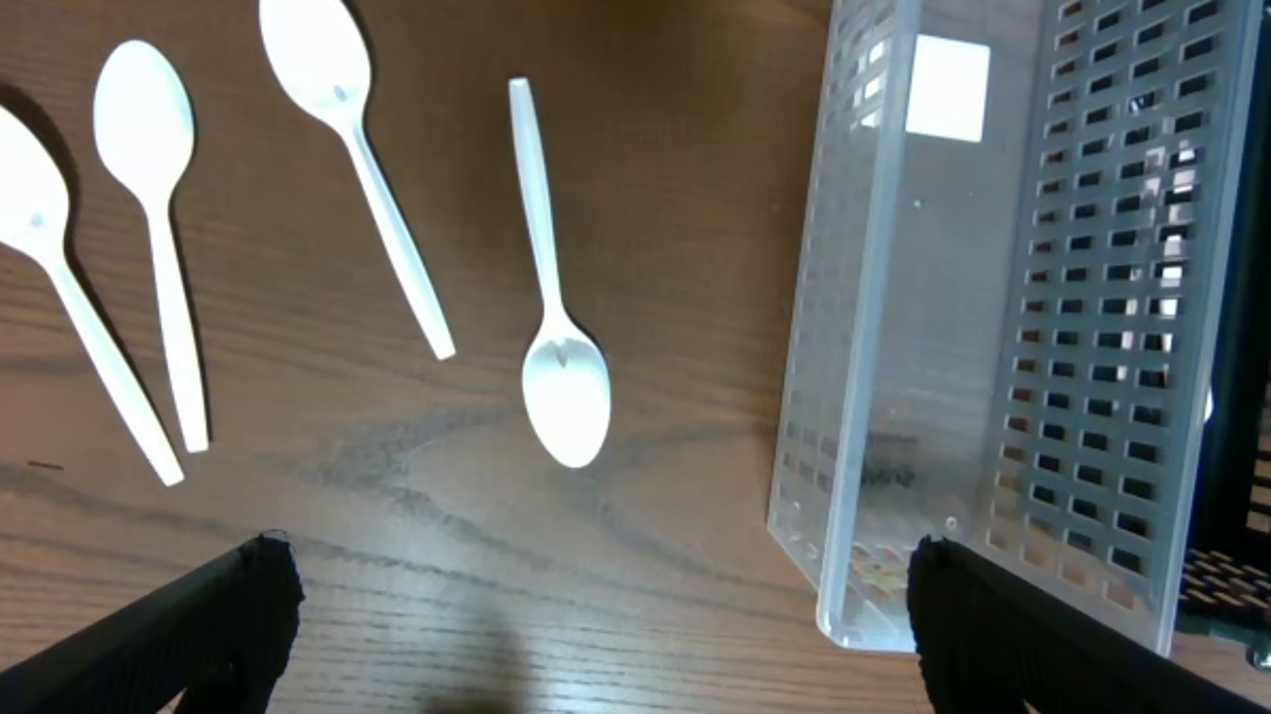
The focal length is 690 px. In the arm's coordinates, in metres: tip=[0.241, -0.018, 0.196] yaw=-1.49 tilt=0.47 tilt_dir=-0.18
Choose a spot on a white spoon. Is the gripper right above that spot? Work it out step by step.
White spoon: at (564, 362)
Where the gripper would land: (530, 407)
Gap right in the image: about 0.015 m
Gap up in the image: about 0.019 m
Image right, in the arm's axes = (cos(yaw), sin(yaw)) = (cos(-1.49), sin(-1.49)) = (0.081, -0.997)
Image up, in the arm's axes = (-sin(yaw), cos(yaw)) = (0.997, 0.081)
Move = gap right * image right + gap up * image up = 0.015 * (0.081, -0.997) + 0.019 * (0.997, 0.081) = (0.020, -0.013) m
New position = tip + move = (0.241, -0.018) + (0.020, -0.013) = (0.261, -0.031) m
Distance to move = sqrt(0.020^2 + (-0.013)^2) = 0.024 m
Lined up (within 0.02 m)? 0.024 >= 0.02, so no
